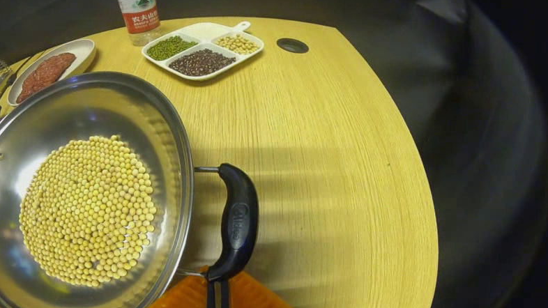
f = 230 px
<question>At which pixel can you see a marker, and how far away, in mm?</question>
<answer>I can't tell, because I don't see any marker.</answer>
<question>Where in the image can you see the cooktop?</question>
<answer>The camera can't see the cooktop from here.</answer>
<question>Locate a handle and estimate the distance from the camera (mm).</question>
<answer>column 237, row 220, 109 mm</answer>
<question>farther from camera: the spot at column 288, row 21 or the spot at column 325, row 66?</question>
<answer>The spot at column 288, row 21 is the more distant one.</answer>
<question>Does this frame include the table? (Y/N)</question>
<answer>Y.</answer>
